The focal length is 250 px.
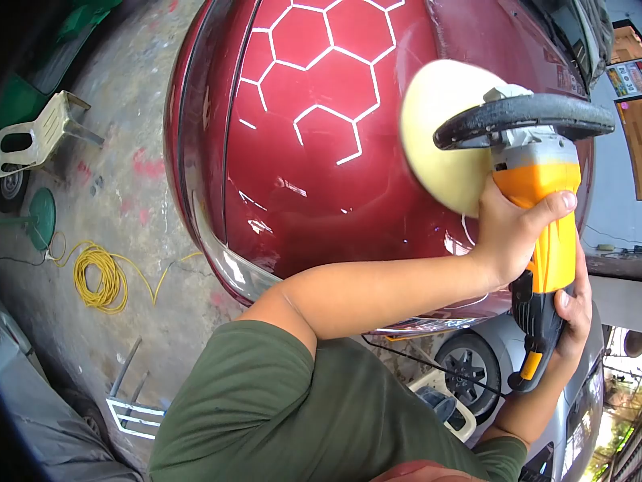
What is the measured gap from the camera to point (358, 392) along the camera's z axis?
0.223 metres

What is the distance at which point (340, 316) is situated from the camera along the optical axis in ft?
0.868

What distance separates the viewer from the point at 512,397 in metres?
0.250

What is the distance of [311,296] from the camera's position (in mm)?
270

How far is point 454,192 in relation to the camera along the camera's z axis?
0.276 m

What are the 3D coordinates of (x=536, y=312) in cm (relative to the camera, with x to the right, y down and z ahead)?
(22.0, 7.5, 17.5)

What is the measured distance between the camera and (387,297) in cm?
24.4

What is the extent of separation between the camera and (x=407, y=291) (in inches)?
9.29

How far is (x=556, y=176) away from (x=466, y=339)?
183.0cm

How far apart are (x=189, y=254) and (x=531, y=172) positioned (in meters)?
1.427

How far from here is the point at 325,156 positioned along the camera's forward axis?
0.517 metres

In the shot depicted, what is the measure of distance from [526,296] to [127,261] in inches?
62.61

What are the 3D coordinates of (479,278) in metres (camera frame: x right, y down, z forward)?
(0.152, 0.036, 0.202)

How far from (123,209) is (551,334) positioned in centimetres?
168.1

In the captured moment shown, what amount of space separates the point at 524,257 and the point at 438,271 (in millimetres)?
89

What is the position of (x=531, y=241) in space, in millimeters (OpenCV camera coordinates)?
(181, 0, 157)

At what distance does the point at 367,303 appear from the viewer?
253mm
